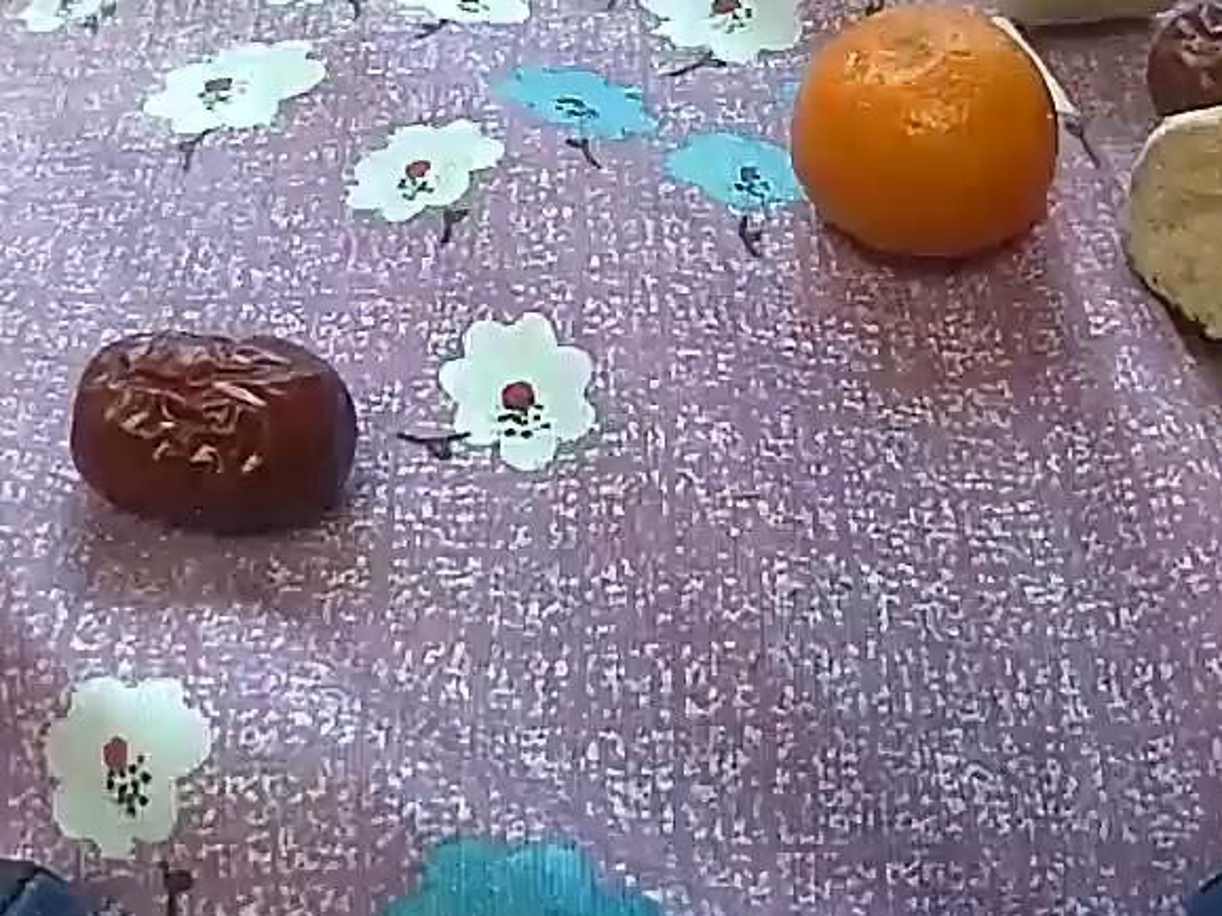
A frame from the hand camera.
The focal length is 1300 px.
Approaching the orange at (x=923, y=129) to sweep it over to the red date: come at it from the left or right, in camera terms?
right

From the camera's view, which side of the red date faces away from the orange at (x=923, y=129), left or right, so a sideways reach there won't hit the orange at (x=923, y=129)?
left

